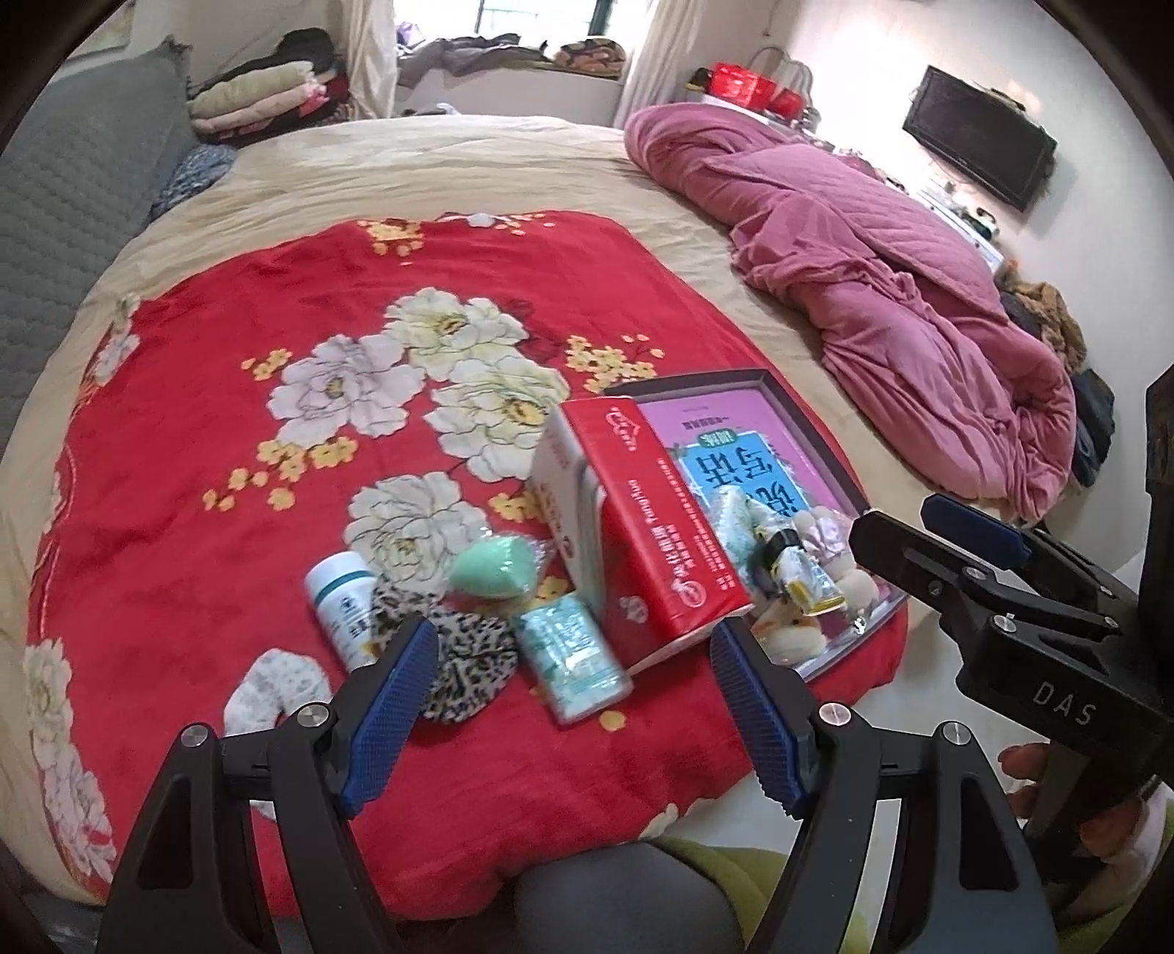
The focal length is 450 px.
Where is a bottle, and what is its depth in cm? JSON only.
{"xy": [340, 584], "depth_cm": 25.2}
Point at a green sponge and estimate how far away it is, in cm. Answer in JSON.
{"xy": [499, 568], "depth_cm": 28.2}
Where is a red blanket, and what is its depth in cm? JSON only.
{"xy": [303, 402], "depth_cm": 37.0}
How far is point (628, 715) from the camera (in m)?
0.272
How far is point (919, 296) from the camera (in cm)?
49.8
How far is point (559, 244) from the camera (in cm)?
59.6
